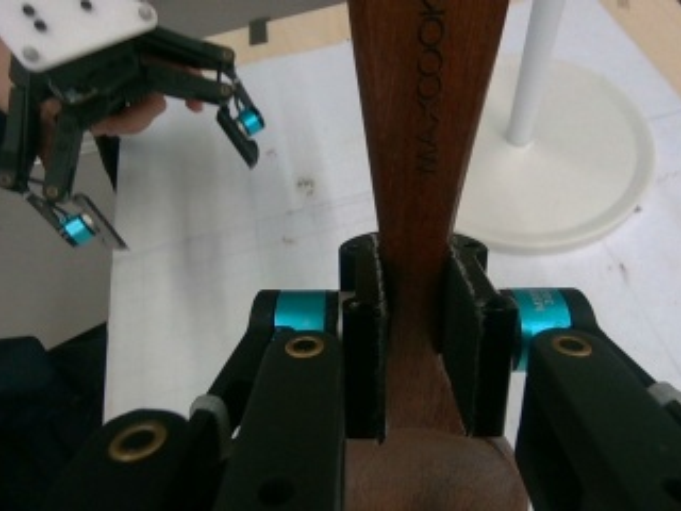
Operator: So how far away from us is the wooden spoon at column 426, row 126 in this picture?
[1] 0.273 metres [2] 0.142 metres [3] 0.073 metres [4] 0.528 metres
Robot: [3]
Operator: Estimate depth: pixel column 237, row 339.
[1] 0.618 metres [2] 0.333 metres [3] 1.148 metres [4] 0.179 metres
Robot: [2]
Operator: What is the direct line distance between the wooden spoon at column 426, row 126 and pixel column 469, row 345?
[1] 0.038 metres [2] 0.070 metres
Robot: [1]
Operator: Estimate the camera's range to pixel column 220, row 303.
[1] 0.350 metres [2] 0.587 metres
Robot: [1]
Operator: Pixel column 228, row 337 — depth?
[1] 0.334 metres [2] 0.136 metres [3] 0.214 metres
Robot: [1]
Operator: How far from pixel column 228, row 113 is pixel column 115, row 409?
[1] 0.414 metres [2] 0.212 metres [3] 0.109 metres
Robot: [2]
